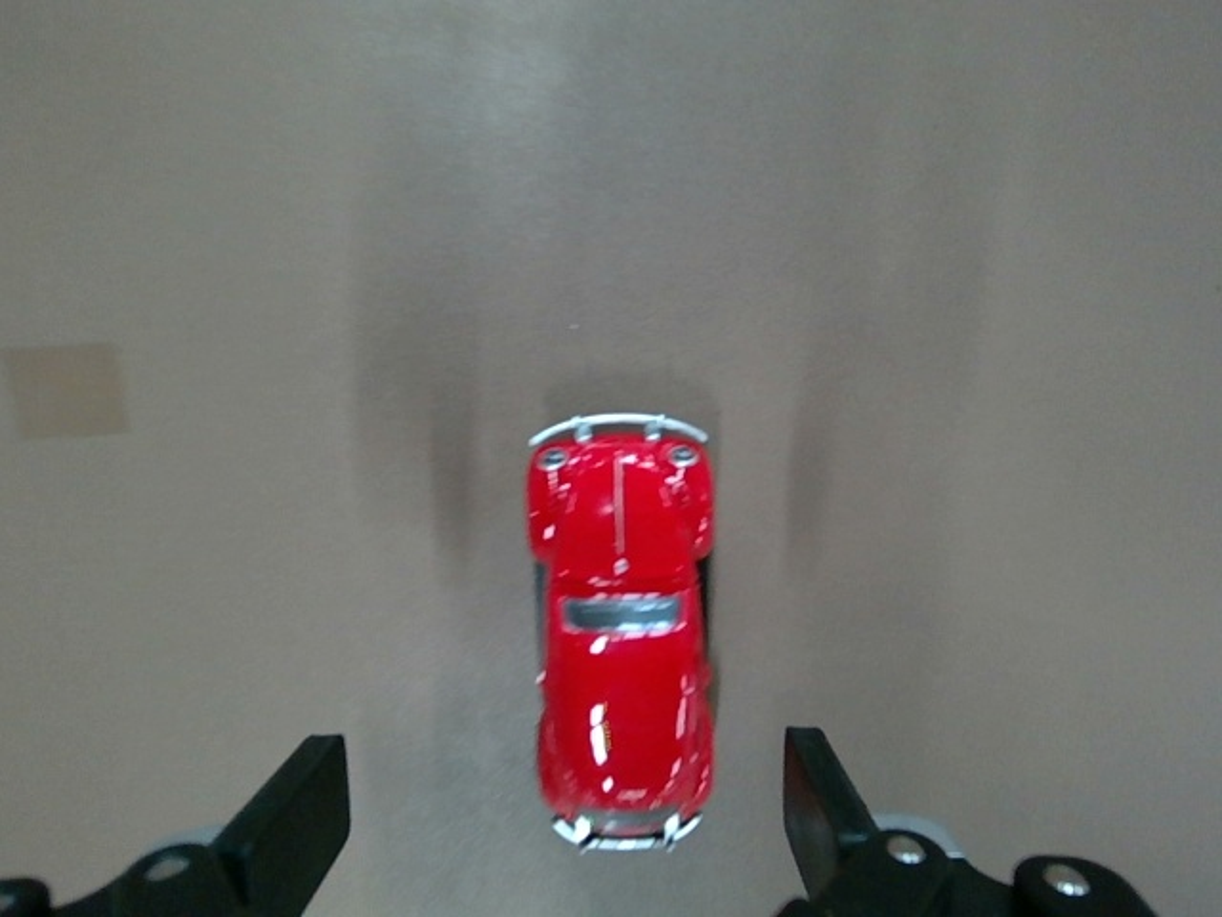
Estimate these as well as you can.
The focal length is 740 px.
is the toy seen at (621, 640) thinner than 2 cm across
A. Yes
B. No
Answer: B. No
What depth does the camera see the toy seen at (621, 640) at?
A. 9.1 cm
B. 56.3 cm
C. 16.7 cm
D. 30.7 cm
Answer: C. 16.7 cm
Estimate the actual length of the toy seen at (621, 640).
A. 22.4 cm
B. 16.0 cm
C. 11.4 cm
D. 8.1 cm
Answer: C. 11.4 cm
